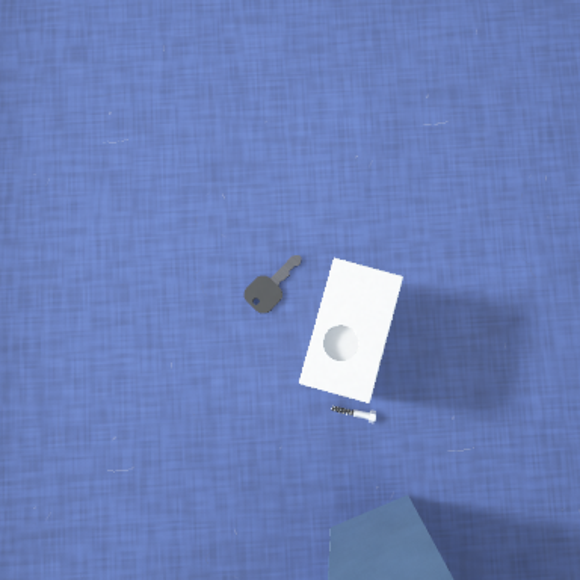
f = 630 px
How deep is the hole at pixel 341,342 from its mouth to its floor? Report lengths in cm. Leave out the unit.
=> 0.6
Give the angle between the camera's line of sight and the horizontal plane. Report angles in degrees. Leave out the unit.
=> 82
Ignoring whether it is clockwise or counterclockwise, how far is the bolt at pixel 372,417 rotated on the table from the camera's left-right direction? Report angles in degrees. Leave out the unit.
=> 12
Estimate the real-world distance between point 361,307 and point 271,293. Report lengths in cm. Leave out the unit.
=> 8.5
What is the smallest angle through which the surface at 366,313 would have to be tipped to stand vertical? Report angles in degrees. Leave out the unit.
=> 90
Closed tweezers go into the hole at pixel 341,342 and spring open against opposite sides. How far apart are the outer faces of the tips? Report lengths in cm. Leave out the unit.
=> 1.7
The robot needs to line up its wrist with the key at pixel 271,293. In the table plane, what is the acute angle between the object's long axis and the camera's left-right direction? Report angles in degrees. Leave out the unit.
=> 46
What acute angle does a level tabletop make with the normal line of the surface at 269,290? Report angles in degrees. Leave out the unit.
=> 89
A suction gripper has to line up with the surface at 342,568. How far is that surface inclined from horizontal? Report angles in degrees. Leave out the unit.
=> 90
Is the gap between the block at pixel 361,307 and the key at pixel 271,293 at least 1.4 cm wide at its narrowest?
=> Yes
